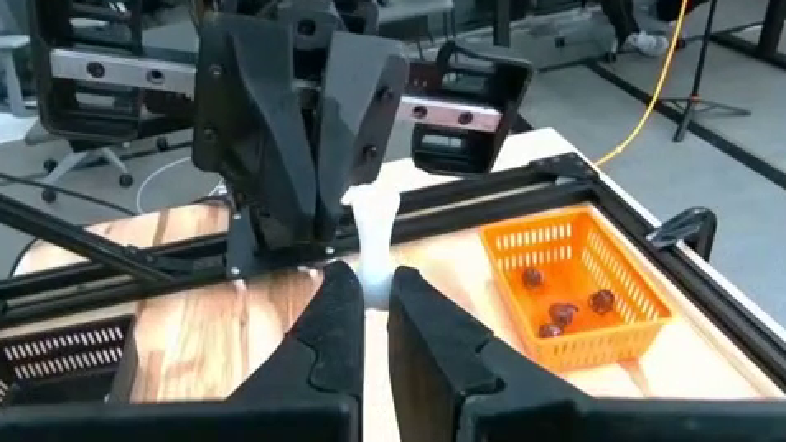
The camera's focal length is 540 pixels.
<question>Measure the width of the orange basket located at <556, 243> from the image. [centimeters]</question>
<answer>12.0</answer>
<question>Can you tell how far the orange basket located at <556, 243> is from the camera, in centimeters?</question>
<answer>53.4</answer>
